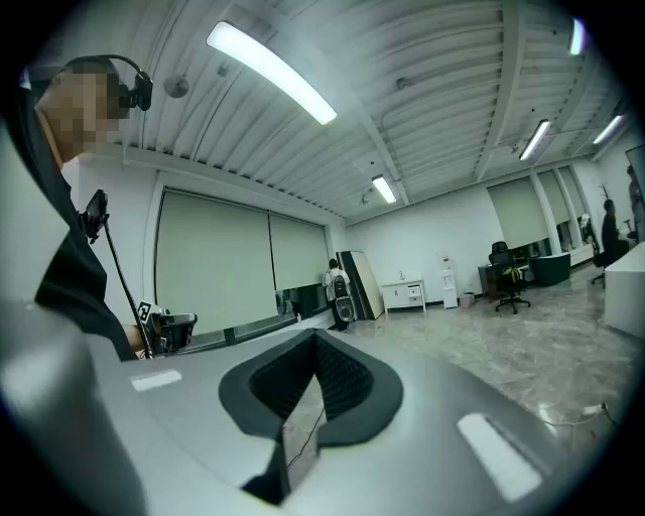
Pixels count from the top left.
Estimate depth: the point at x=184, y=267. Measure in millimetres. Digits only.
1629

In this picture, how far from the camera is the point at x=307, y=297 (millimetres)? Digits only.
3325

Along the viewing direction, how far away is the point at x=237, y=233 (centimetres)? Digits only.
233.2

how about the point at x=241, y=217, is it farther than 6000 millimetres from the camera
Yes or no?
no

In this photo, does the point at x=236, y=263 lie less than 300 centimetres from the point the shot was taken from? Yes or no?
yes

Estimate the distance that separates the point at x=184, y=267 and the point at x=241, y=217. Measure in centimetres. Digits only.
122.5

